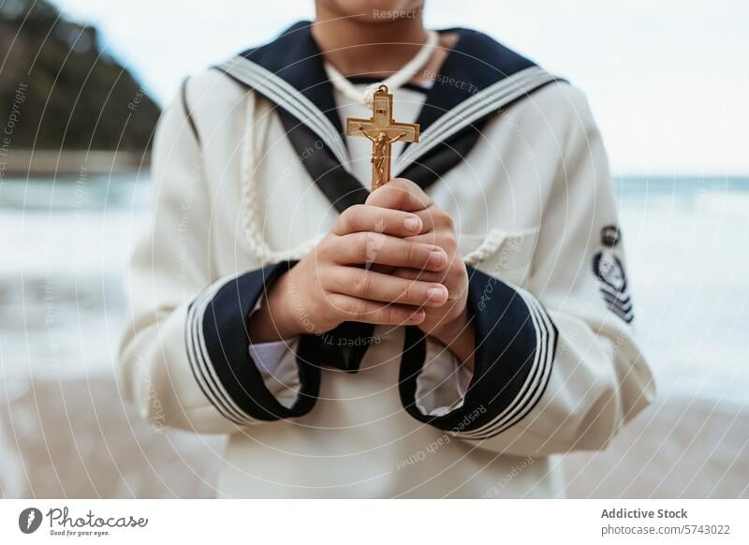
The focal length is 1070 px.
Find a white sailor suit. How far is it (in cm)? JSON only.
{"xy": [363, 375], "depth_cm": 80.8}
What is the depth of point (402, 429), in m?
0.812
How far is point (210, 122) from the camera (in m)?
0.834
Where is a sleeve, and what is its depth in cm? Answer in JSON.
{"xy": [552, 328], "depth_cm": 78.2}
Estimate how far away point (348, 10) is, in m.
0.802
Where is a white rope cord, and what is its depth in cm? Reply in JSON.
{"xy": [257, 150], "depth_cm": 83.0}
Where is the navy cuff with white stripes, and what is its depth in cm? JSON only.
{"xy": [493, 361], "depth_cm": 75.4}
